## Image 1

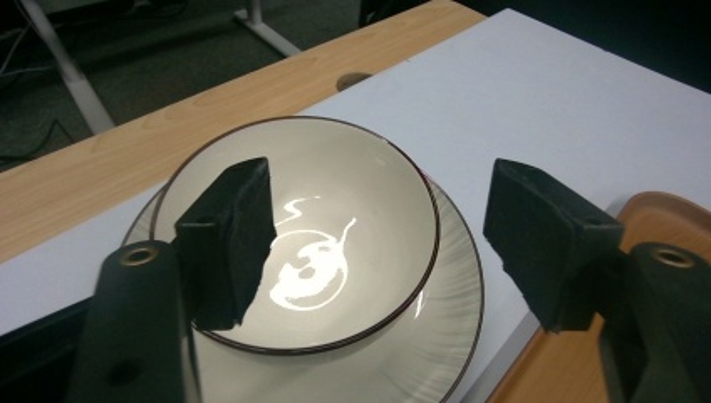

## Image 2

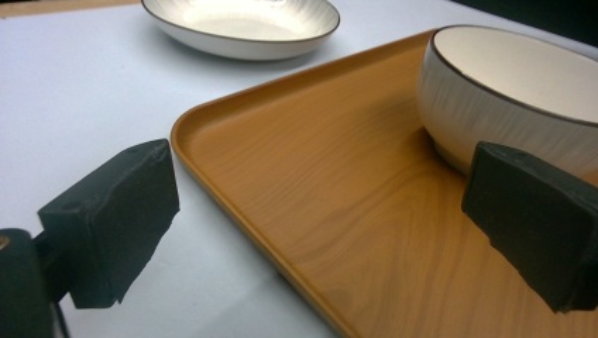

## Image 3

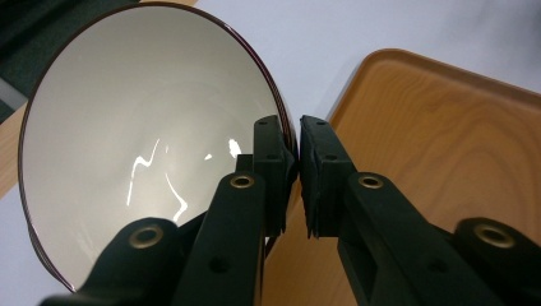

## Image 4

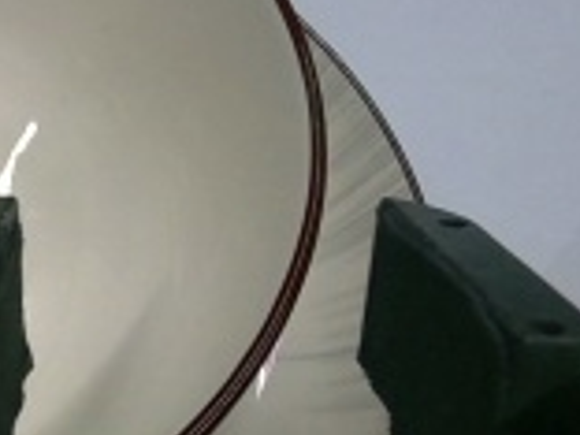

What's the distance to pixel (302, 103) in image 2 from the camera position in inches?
8.9 inches

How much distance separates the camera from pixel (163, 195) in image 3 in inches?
6.5 inches

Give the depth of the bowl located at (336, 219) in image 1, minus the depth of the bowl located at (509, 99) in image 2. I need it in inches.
3.2 inches

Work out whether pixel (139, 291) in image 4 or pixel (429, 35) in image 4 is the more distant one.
Pixel (429, 35) in image 4

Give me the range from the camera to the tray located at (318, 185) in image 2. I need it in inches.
6.6 inches

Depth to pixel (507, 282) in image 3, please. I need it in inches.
2.0 inches

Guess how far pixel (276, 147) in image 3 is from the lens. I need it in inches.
3.6 inches

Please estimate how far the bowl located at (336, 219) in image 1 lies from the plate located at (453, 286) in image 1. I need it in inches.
3.0 inches

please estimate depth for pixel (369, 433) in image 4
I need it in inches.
5.2 inches

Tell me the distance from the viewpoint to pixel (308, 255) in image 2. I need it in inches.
5.3 inches

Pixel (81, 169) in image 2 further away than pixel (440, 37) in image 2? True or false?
False

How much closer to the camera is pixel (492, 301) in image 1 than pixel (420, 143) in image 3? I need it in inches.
1.4 inches

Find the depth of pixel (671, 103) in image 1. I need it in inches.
13.9 inches

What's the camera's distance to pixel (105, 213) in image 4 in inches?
6.2 inches

